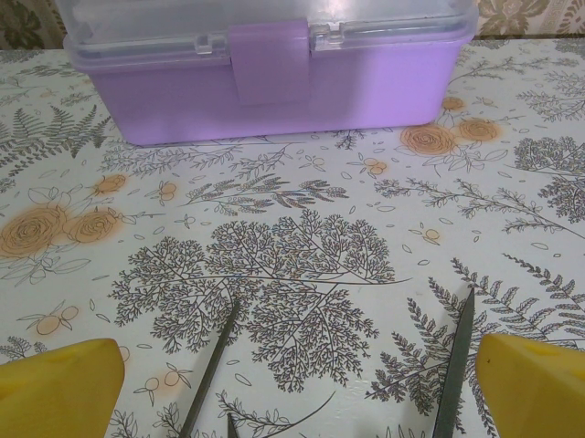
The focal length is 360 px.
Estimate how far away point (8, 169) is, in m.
0.272
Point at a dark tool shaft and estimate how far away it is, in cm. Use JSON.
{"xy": [216, 356], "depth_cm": 16.8}
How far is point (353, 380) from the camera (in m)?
0.159
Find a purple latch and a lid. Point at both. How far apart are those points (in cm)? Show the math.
Purple latch: at (269, 52), depth ≈ 21.5 cm
Lid: at (104, 27), depth ≈ 23.1 cm
Difference in the image plane ≈ 11.1 cm
Depth difference = 23.1 - 21.5 = 1.6 cm
Distance = sqrt(difference in the image plane^2 + depth difference^2) = sqrt(11.1^2 + 1.6^2) = 11.2 cm
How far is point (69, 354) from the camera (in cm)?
8.1
